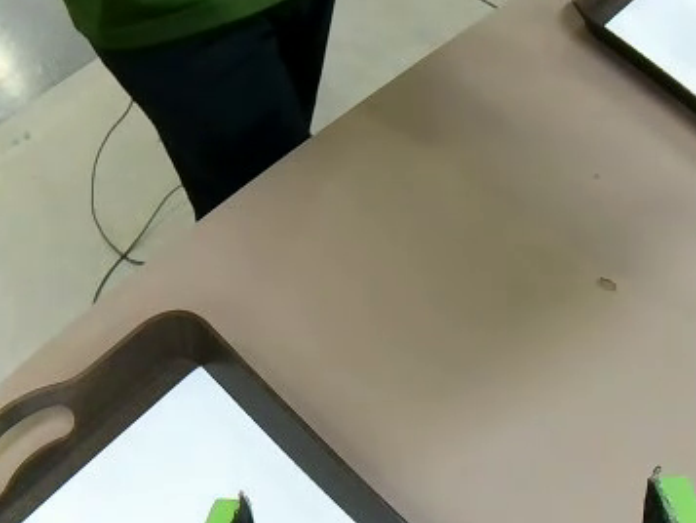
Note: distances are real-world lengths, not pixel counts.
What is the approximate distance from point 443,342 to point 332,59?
142.7 centimetres

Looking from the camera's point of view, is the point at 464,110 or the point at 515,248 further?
the point at 464,110

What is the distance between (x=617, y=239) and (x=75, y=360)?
40.4 centimetres

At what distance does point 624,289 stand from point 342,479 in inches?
9.98

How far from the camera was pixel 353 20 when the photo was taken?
1844 millimetres

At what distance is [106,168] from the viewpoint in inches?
61.27

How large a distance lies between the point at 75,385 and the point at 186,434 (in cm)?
7.6

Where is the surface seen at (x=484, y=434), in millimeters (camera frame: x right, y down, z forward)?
(87, 111, 440)

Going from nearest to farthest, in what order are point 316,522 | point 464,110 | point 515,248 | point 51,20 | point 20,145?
point 316,522 → point 515,248 → point 464,110 → point 20,145 → point 51,20

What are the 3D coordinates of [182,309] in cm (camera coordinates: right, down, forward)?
(-10.4, 2.9, 43.2)

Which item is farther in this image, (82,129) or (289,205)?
(82,129)

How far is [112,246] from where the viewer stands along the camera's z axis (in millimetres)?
1462

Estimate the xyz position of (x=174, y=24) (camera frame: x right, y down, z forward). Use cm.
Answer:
(-16.0, -21.4, 60.4)

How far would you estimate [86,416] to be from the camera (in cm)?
41.5

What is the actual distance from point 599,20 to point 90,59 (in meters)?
1.45

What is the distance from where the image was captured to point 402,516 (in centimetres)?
41.2

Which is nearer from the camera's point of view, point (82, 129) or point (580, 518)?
point (580, 518)

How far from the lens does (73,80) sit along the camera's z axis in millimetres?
1677

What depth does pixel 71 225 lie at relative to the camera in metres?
1.48

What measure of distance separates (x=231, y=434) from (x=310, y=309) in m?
0.10

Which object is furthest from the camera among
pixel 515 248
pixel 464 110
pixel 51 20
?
pixel 51 20

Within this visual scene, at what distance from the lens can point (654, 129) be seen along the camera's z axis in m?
0.57

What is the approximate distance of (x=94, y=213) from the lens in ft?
4.91
